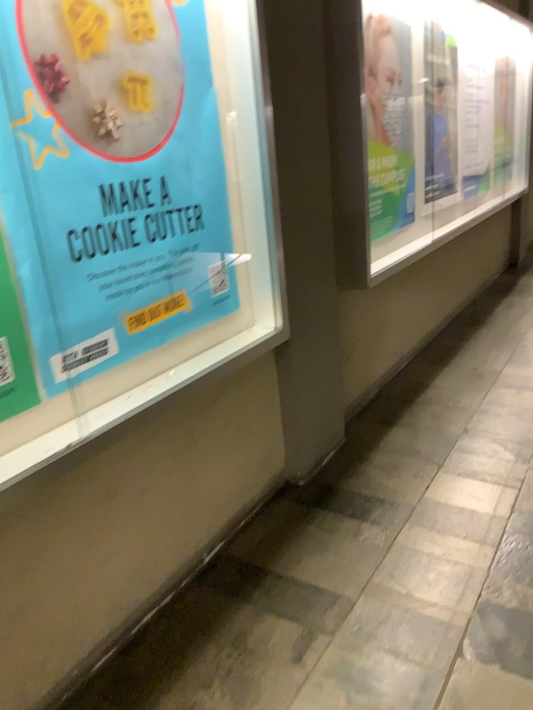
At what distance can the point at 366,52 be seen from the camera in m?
2.62

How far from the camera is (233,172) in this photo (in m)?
1.98

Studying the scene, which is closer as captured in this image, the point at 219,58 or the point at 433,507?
the point at 219,58

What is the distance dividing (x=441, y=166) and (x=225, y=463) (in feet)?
8.94

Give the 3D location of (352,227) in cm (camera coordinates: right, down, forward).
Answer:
(40, -55, 269)

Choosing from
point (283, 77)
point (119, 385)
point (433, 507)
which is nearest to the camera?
point (119, 385)

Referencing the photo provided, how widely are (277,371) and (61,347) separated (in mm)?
1101

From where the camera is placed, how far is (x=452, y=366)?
3729mm

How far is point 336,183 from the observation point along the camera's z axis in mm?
2551

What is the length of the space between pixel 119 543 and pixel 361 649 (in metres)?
0.78

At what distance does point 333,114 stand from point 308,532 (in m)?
1.69

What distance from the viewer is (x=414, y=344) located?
13.1 ft

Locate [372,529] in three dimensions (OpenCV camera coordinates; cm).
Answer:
(40, 69, 223)

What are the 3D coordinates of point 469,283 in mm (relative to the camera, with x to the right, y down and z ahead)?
(1653, -522, 4770)

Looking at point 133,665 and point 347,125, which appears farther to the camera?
point 347,125

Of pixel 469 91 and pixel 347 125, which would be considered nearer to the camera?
pixel 347 125

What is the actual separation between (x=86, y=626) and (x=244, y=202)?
142 centimetres

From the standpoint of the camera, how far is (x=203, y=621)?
1874 mm

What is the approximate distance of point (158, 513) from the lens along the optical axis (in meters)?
1.92

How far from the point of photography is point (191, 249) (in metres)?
1.87

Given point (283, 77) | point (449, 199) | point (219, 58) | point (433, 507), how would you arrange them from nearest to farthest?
point (219, 58) < point (283, 77) < point (433, 507) < point (449, 199)

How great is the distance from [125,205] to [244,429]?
1049 millimetres

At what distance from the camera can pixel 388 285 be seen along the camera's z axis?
11.3 ft
